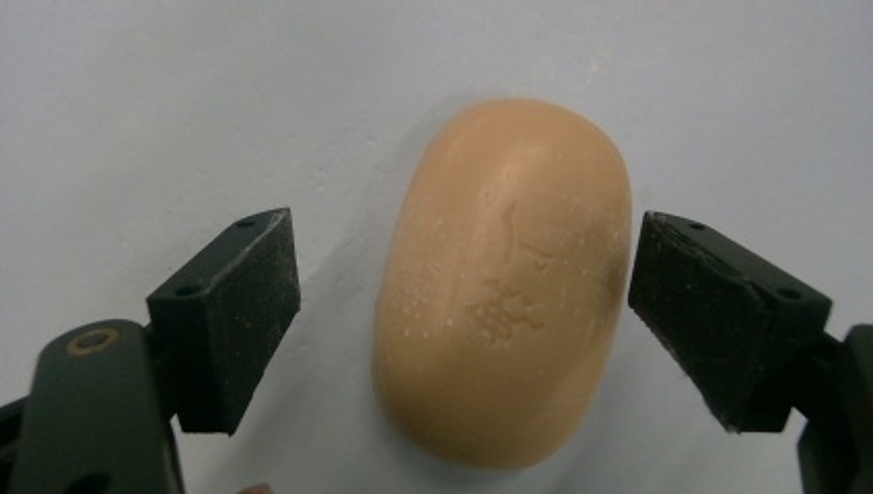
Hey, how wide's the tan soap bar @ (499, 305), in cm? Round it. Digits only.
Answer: 5
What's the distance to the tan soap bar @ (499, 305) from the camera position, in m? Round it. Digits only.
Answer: 0.10
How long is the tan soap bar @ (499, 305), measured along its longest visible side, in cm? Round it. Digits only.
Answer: 9
